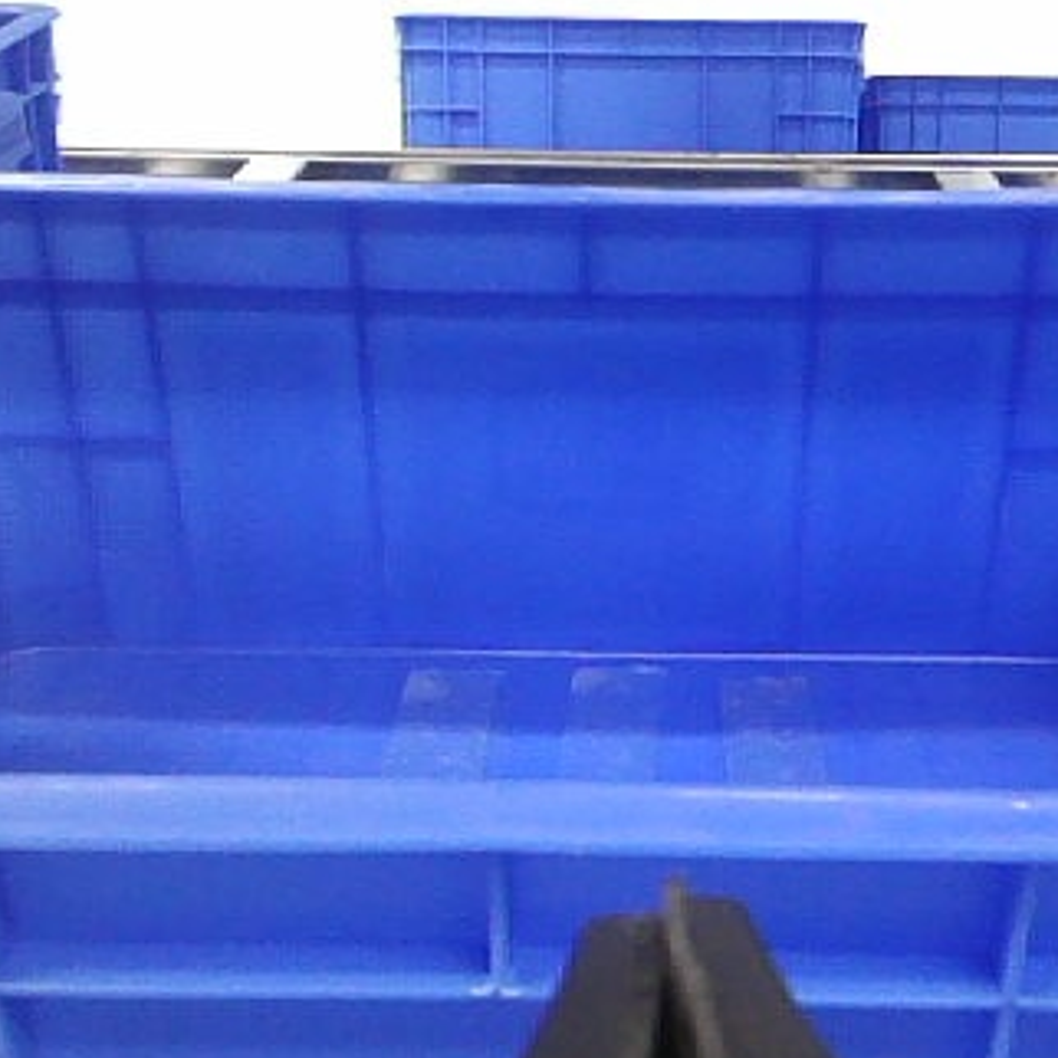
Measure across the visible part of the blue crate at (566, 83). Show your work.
True size ≈ 38.5 cm
Opposite edges: (401, 82), (858, 88)
Apparent size = sqrt((858 - 401)^2 + (88 - 82)^2) = 457 px
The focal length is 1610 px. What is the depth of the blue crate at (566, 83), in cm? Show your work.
Depth = focal length * true size / apparent size = 1610 * 38.5 / 457 = 135.6 cm
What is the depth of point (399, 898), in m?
0.21
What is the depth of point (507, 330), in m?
0.48
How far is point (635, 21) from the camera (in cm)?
134.2
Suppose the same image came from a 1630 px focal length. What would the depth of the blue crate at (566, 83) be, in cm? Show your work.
Depth = focal length * true size / apparent size = 1630 * 38.5 / 457 = 137.3 cm
